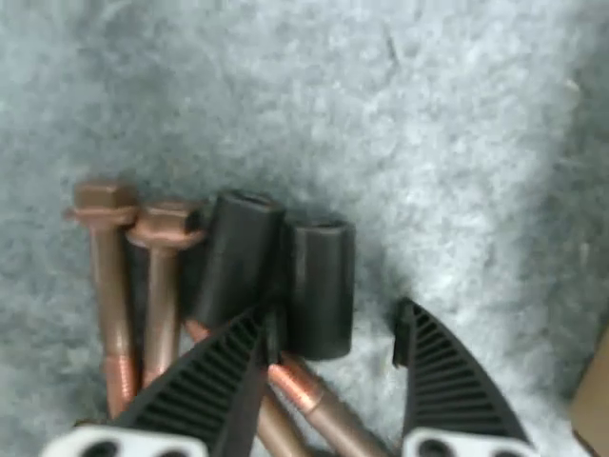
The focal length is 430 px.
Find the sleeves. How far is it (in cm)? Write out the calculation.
Position in the image: (320, 287)
Edge pixels: (321, 216), (321, 360)
Span in pixels = 360 − 216 = 144 px
Actual span ≈ 3.8 cm
Distance = focal length × actual span ÷ span in pixels = 430 × 3.8 ÷ 144 = 11.3 cm
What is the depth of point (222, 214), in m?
0.103
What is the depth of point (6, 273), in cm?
12.3
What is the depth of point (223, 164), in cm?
11.4
